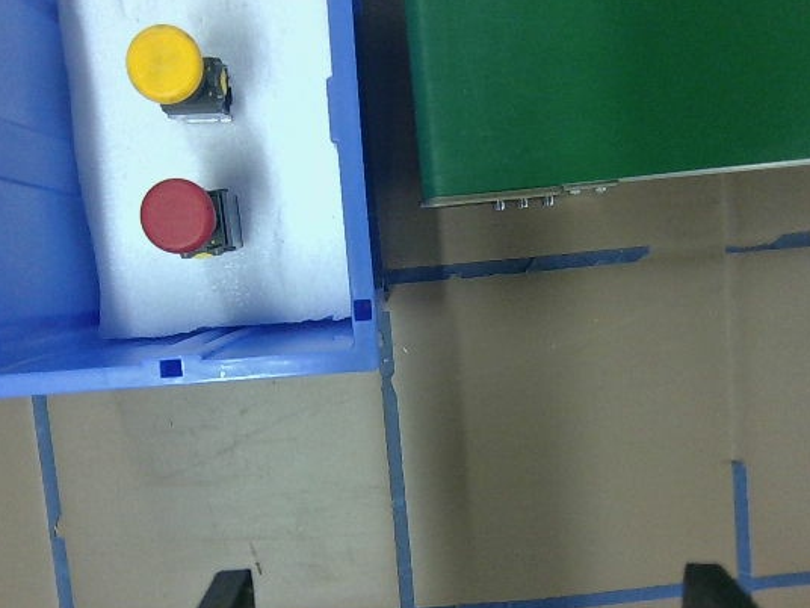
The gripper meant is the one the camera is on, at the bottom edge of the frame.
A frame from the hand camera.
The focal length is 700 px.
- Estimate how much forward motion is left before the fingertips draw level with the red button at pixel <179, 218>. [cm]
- 21.3 centimeters along the approach axis.
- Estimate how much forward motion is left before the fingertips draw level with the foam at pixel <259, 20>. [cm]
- 29.4 centimeters along the approach axis.
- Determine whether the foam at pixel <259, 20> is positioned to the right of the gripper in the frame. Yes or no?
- No
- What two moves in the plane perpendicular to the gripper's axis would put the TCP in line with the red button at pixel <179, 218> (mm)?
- The gripper should go 133 millimeters to the left and 94 millimeters up.
